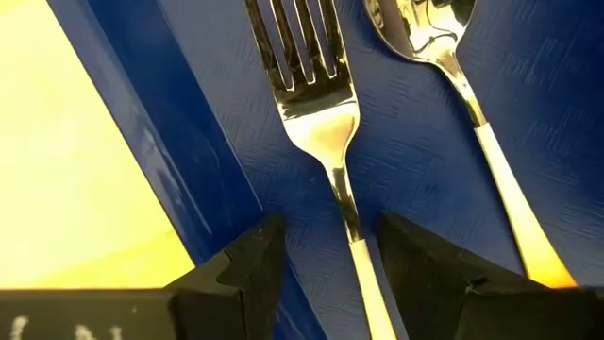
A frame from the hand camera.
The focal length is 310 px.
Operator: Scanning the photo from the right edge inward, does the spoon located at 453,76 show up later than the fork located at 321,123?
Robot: no
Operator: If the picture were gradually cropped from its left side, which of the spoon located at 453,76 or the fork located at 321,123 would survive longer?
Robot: the spoon
